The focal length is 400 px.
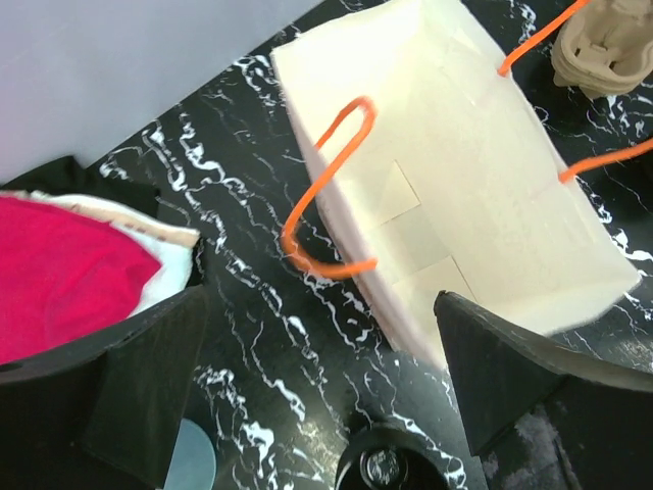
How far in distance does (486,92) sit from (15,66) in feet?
1.37

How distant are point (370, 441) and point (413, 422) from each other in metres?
0.13

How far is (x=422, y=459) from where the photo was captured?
0.32 meters

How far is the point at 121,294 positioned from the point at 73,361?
0.38 meters

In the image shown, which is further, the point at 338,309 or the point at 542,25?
the point at 542,25

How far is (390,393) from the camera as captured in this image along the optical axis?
1.461 ft

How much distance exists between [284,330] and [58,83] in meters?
0.36

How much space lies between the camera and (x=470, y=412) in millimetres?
116

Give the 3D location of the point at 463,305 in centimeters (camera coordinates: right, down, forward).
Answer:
(4.3, 1.8, 12.5)

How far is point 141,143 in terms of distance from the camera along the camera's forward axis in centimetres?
53.2

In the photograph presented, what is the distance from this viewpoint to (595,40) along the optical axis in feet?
1.62

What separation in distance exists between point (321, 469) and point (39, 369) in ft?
1.39

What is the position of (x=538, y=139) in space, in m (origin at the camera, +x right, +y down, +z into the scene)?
(0.121, -0.063, 0.228)

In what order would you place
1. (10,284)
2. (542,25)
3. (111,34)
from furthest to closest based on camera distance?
(542,25), (10,284), (111,34)

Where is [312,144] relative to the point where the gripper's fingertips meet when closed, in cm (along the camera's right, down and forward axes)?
(-0.7, -8.1, 8.7)

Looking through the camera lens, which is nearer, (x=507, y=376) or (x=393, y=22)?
(x=507, y=376)

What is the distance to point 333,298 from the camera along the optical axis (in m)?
0.47

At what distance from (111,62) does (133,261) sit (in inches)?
8.63

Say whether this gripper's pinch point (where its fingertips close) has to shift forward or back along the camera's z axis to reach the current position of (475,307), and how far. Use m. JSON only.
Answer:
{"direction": "back", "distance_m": 0.028}

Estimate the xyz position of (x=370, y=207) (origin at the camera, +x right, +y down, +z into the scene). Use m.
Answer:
(0.053, -0.051, 0.493)

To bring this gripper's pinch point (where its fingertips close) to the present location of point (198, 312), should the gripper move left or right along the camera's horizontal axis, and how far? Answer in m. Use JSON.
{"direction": "left", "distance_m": 0.043}

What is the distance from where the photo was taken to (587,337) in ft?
1.47

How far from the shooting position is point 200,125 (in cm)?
53.3

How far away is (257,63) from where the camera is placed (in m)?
0.55

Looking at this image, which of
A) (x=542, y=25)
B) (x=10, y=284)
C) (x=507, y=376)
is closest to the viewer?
(x=507, y=376)

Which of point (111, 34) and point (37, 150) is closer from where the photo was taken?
point (111, 34)

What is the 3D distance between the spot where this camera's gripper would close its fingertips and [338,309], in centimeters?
32.4
